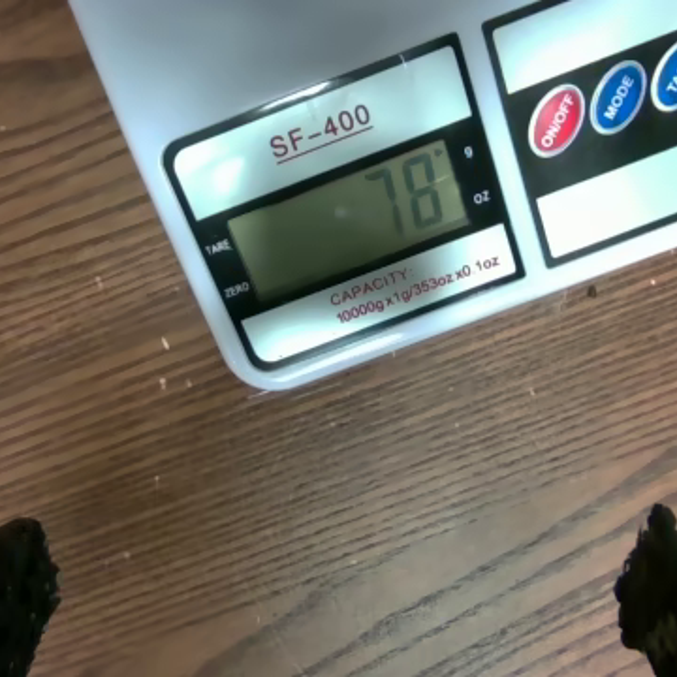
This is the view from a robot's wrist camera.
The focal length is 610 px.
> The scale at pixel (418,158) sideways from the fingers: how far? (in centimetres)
right by 1.5
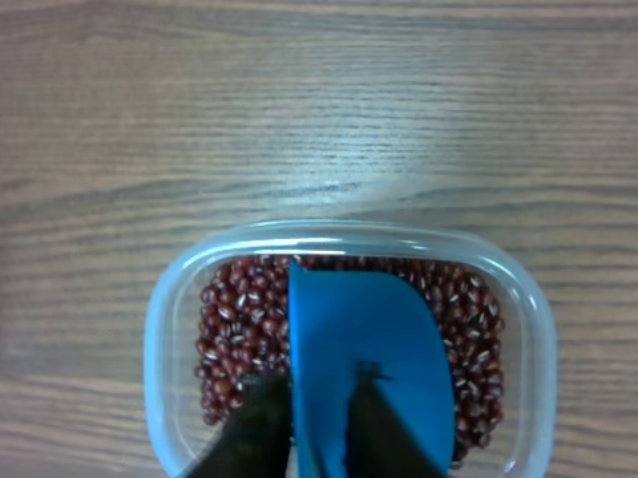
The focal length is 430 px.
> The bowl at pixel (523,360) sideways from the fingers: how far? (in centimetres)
right by 7.6
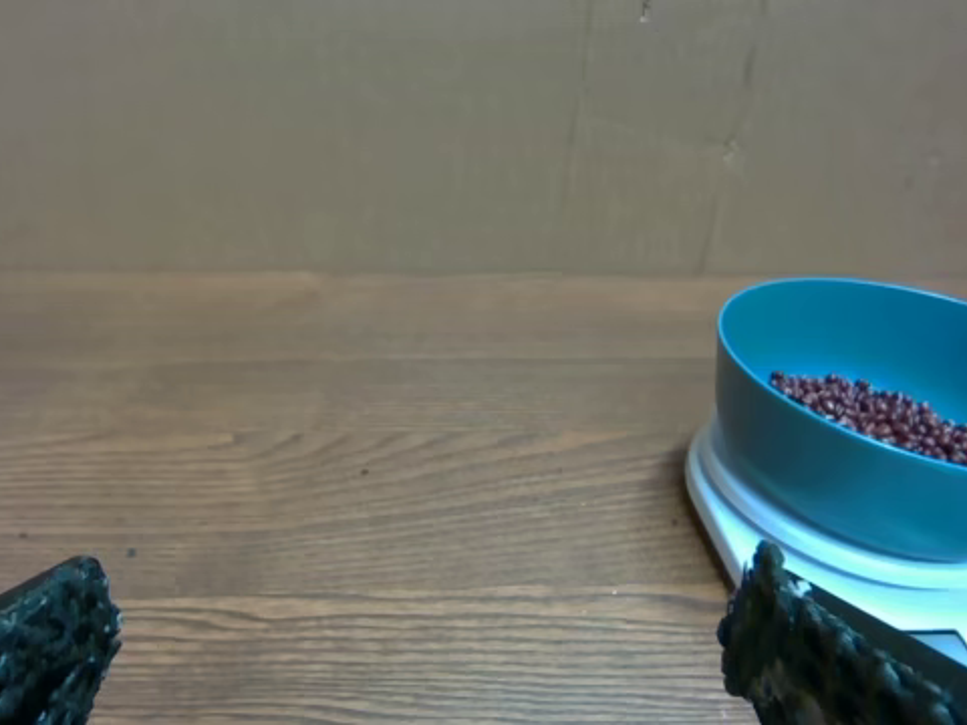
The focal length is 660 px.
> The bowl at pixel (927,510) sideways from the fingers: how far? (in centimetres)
right by 18.4
